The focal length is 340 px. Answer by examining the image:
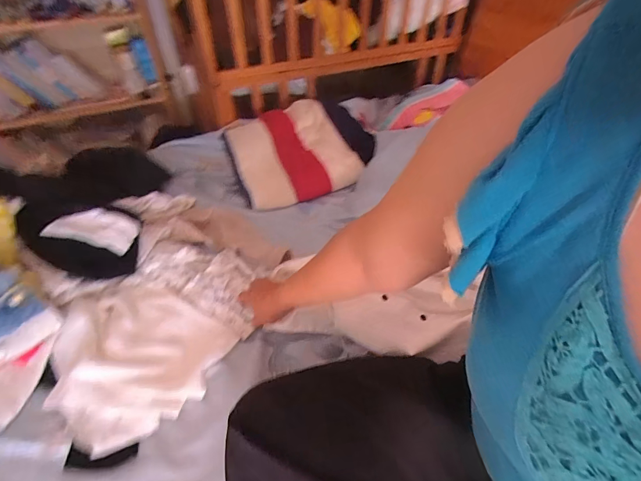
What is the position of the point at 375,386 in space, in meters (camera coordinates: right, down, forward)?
(0.071, 0.189, 0.441)

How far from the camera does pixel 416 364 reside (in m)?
0.473

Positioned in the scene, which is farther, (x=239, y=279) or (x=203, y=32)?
(x=203, y=32)

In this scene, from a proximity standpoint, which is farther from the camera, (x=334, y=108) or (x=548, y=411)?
(x=334, y=108)

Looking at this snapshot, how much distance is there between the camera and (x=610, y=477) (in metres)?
0.181

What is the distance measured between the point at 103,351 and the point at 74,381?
0.054m

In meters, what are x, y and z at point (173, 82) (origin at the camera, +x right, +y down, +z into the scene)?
(-0.688, -0.737, 1.590)

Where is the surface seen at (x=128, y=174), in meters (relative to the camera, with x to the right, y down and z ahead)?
(-0.503, -0.171, 0.892)

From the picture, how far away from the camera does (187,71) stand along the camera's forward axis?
4.370ft

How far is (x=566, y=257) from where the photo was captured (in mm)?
189

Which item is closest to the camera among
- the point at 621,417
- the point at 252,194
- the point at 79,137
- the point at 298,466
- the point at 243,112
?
the point at 621,417

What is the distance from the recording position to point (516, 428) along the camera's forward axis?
22.2 cm

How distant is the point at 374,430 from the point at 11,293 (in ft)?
1.885

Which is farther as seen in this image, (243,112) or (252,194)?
(243,112)

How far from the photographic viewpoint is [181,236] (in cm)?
76.3

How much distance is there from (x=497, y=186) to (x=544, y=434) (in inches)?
5.97

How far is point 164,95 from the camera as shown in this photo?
138.3 cm

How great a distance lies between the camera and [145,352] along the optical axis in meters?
0.573

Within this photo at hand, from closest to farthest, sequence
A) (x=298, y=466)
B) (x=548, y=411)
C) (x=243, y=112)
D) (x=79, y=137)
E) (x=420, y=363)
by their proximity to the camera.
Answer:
(x=548, y=411)
(x=298, y=466)
(x=420, y=363)
(x=79, y=137)
(x=243, y=112)

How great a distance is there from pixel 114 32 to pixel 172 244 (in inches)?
39.48

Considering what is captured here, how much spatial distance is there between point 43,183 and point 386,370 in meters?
0.774

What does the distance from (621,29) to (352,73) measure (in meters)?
1.247

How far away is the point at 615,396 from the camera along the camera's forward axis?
17.8cm
